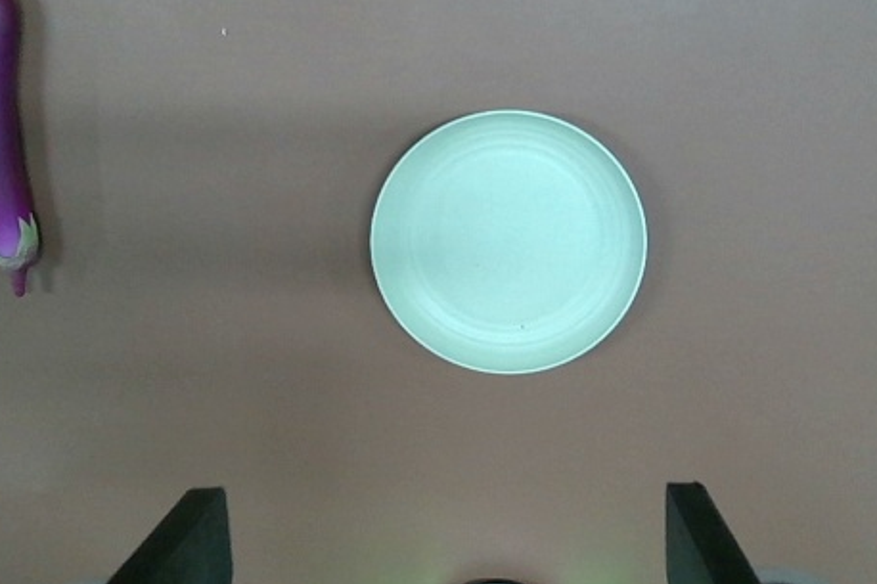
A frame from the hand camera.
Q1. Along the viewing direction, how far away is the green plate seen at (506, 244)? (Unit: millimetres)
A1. Roughly 622 mm.

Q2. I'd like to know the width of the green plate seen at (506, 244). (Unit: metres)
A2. It's about 0.225 m across.

